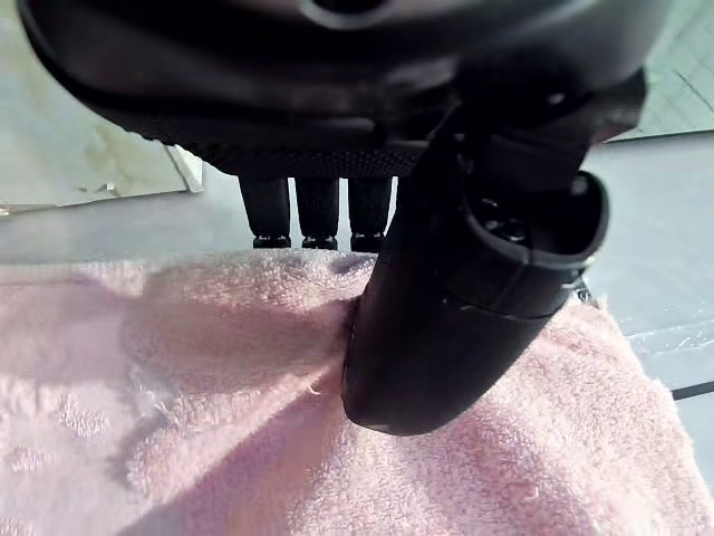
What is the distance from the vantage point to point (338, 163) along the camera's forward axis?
8.0 cm

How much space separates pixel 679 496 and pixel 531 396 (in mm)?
52

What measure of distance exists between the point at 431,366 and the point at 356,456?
0.048 metres

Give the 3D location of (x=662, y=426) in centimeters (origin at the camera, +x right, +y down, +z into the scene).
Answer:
(9.4, 4.8, 11.0)

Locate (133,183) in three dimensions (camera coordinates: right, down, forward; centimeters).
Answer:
(-20.8, -8.3, 29.5)

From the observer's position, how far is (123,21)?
41mm

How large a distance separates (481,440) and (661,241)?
0.280m

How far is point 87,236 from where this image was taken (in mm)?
294

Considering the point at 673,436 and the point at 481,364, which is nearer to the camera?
the point at 481,364

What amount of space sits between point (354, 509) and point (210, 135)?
9.5 centimetres

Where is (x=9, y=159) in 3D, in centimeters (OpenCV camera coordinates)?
(-27.8, -9.1, 25.5)

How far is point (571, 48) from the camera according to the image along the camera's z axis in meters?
0.044

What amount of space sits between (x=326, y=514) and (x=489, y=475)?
0.046 m

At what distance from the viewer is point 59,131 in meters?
0.244

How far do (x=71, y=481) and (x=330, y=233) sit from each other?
127 mm

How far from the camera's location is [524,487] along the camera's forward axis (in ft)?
0.313

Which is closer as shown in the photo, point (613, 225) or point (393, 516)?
point (393, 516)

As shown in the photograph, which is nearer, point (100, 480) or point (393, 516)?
point (393, 516)

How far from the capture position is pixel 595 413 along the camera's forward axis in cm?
10.9

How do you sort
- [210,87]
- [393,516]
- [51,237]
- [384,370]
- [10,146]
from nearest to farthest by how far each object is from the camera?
[210,87] → [384,370] → [393,516] → [10,146] → [51,237]

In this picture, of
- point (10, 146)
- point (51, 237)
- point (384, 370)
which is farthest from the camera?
point (51, 237)

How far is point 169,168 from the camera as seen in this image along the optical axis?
0.960ft

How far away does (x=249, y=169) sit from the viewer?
3.30 inches
